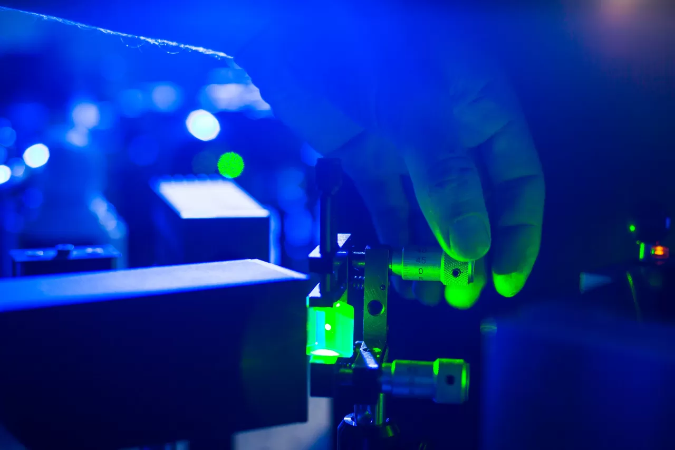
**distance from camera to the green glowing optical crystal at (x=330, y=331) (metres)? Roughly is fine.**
0.19

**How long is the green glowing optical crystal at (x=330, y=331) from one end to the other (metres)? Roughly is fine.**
0.02

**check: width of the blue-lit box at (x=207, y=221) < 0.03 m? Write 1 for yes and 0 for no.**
0

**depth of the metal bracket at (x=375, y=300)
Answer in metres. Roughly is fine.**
0.19

